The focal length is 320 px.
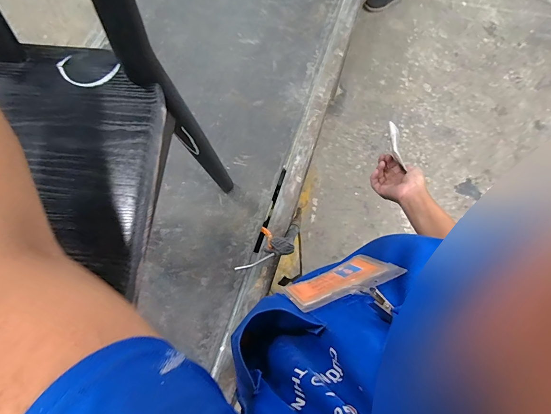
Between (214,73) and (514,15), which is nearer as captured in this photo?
(214,73)

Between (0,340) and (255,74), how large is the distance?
840 mm

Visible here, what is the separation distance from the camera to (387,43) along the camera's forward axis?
1.801 metres

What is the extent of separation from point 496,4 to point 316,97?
6.218 ft

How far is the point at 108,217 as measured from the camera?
0.904ft

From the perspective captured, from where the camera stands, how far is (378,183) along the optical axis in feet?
2.046

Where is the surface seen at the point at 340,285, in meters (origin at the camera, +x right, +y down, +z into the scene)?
(0.061, 0.074, 0.295)

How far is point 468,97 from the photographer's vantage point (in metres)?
1.703

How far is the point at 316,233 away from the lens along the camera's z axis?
4.815 feet

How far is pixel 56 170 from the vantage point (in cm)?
28.9

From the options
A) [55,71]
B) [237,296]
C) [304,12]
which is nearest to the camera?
[55,71]

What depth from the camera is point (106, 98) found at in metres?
0.323

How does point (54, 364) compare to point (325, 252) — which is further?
point (325, 252)

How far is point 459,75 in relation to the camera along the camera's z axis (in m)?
1.746

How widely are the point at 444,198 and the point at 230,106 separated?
46.17 inches

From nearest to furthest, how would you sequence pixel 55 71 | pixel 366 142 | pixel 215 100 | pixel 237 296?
1. pixel 55 71
2. pixel 237 296
3. pixel 215 100
4. pixel 366 142

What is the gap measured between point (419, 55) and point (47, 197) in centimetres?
202.6

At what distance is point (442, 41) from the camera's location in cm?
182.4

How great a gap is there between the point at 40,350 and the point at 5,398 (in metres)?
0.018

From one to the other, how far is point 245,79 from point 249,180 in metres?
0.295

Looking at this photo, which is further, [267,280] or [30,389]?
[267,280]

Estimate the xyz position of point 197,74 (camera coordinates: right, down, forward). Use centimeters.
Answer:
(-21.3, -36.3, 86.6)

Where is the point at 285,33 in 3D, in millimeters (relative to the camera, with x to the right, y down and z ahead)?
(30, -498, 905)
